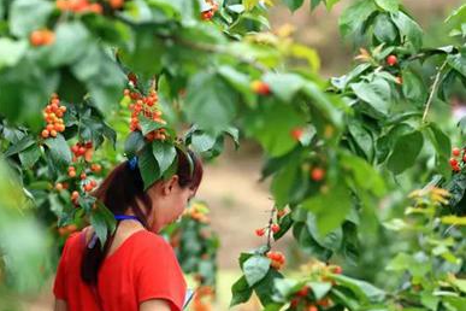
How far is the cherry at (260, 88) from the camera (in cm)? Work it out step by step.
Edge pixels: (252, 87), (270, 87)
Actual span ~ 2.6 cm
Apparent span = 270 - 252 = 18 px
Focal length ~ 2180 px
Distance = focal length * actual span / apparent span = 2180 * 2.6 / 18 = 314.9 cm
